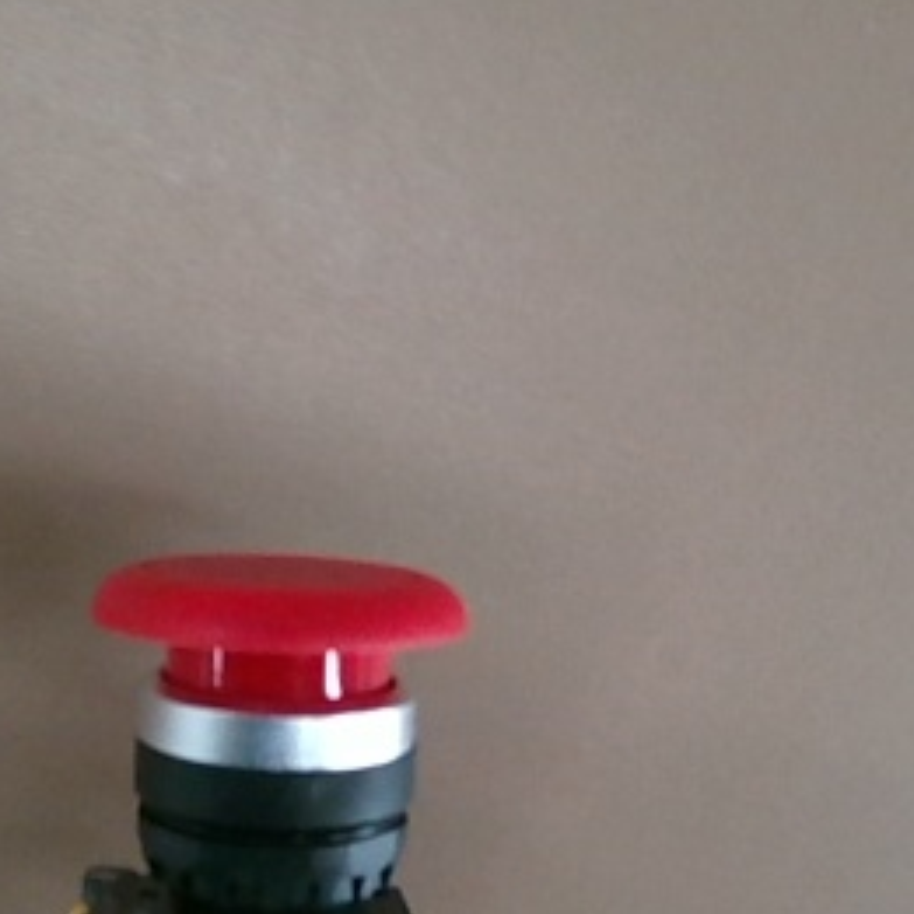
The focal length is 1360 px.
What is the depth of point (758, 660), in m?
0.297
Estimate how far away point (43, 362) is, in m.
0.262
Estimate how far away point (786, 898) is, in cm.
30.9
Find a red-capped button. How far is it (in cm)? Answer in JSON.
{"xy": [264, 628], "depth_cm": 13.8}
